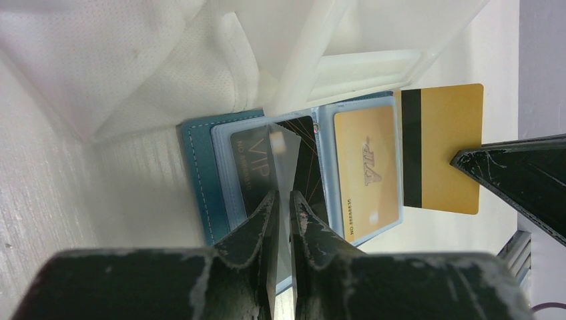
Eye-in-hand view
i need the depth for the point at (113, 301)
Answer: 1.2 inches
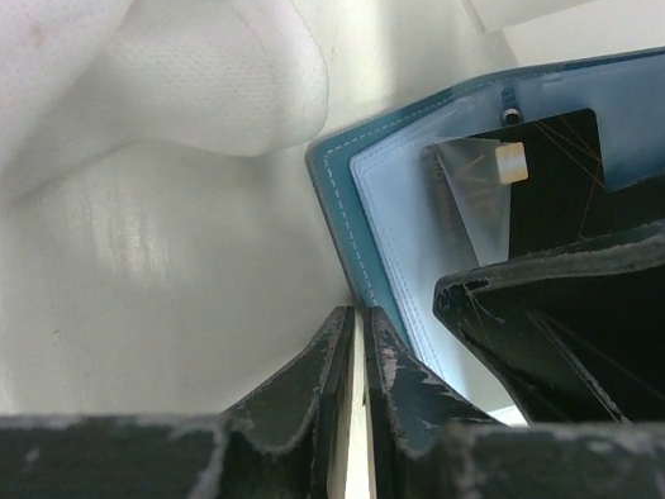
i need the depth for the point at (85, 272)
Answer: 4.5 inches
